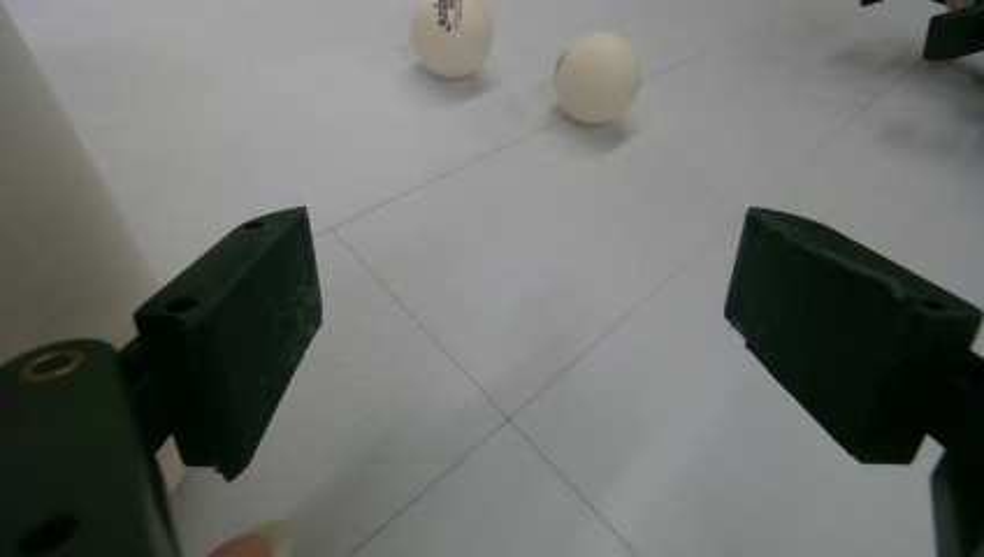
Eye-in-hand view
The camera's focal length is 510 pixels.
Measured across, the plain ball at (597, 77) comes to 3.8 cm.
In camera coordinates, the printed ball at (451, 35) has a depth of 22.5 cm.
